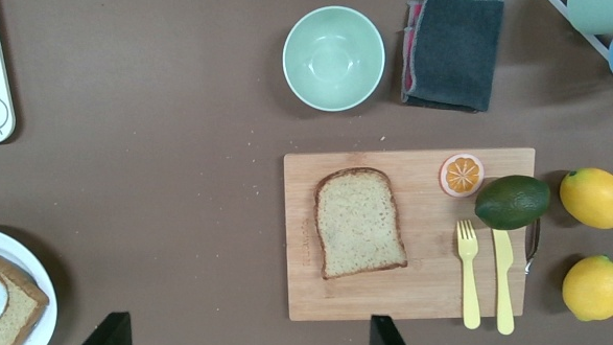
### In the camera view, which side of the orange slice @ 461,176, right or left, faces away from the gripper?
Right

### To set a sponge in the opposite half of the image from the green fruit @ 514,201, should the robot put it in the left or right half?
Left

### Suppose the image is mirrored so that its top and bottom trade places. Is the green fruit @ 514,201 then on the right or left side?
Right

### Were the orange slice @ 461,176 moved across to the gripper's other side, would it appear right of the gripper in the image?
No

